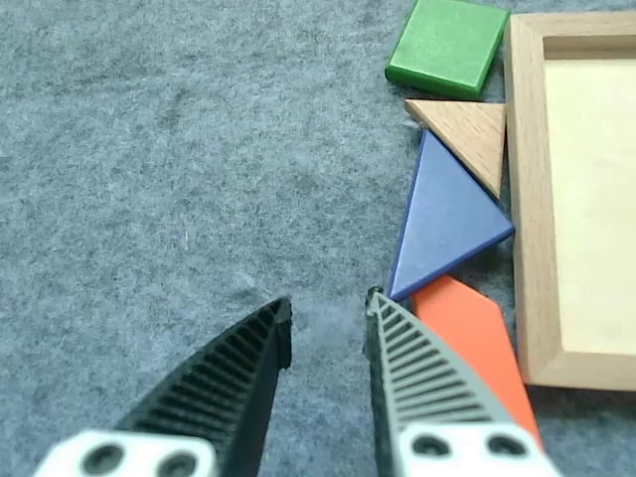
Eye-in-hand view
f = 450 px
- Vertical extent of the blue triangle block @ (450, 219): 1.8 cm
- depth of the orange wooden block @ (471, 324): 13.7 cm
